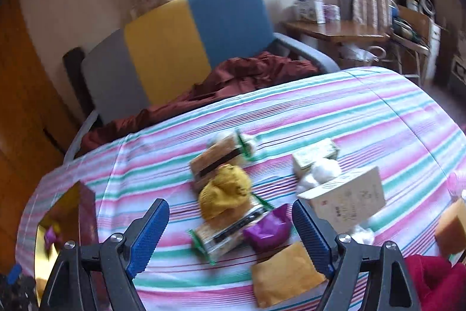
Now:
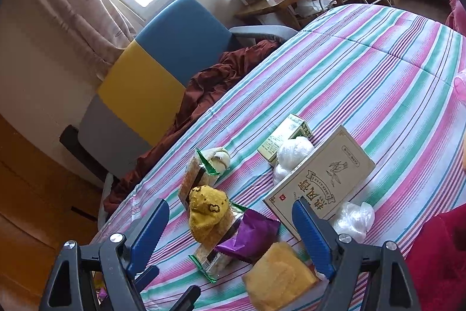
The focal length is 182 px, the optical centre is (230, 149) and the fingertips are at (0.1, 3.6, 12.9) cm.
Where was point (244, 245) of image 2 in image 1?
[273, 235]
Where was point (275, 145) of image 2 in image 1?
[310, 157]
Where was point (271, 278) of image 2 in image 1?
[287, 272]
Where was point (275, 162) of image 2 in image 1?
[307, 171]
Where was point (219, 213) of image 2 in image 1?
[243, 198]
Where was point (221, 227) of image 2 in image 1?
[236, 212]
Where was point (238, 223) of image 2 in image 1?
[258, 213]
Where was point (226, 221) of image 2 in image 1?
[243, 208]
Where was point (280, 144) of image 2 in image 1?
[315, 158]
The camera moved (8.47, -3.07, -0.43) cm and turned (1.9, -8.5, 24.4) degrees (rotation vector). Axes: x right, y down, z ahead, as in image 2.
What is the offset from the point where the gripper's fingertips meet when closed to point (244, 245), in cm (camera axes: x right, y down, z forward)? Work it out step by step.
Match in image 1: (273, 235)
Lens distortion: noticeable, but triangulation still works here
Without the rotation = (273, 235) rotated by (-1.9, 8.5, -24.4) degrees = (339, 214)
Shift in x = 339 - 244 = 95 px
Pixels from centre = 339 - 230 = 109 px
Depth = (focal length × move right - pixels from centre × move ahead) / shift = (182 × 8.47 - 109 × (-0.43)) / 95 = (1541.54 - (-46.87)) / 95 = 1588.41 / 95 = 16.7 cm
Right of the camera ≈ 1.5 cm
Down from the camera ≈ 9.7 cm
Offset = (right, down, depth) - fingertips = (1.5, 9.7, 16.7) - (0.1, 3.6, 12.9) = (1.4, 6.1, 3.8) cm
If I closed now, would that point be between the fingertips? no
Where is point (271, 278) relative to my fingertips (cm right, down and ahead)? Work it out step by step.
Match in image 1: (287, 272)
Lens distortion: too large to triangulate
Depth by eye ≈ 13.2 cm
Right of the camera ≈ 3.7 cm
Down from the camera ≈ 11.7 cm
Offset = (right, down, depth) - fingertips = (3.7, 11.7, 13.2) - (0.1, 3.6, 12.9) = (3.6, 8.1, 0.3) cm
If I closed now, would that point be between the fingertips? no
